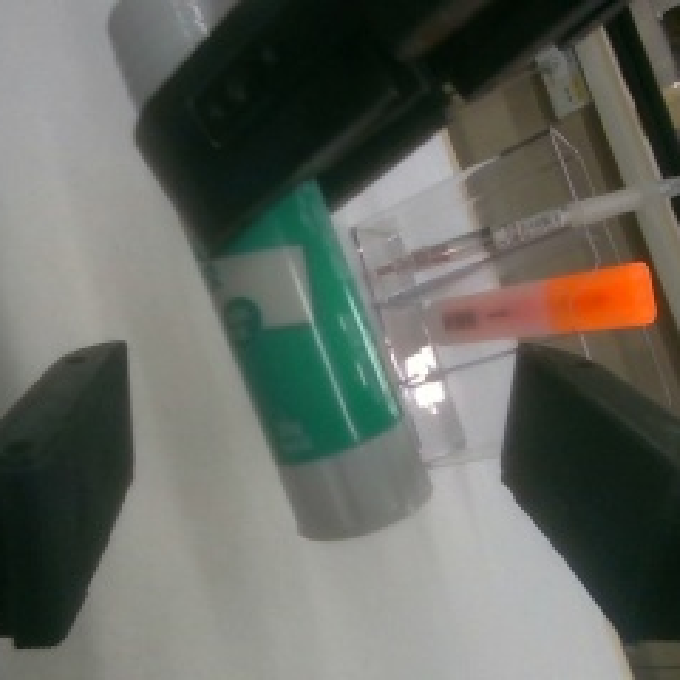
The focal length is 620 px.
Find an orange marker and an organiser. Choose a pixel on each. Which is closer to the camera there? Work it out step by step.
Orange marker: at (602, 298), depth ~ 24.2 cm
Organiser: at (451, 375), depth ~ 28.4 cm
Depths: 24.2 < 28.4
Closer to the camera: orange marker
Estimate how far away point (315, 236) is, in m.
0.102
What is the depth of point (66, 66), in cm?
19.5
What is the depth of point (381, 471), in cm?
10.0
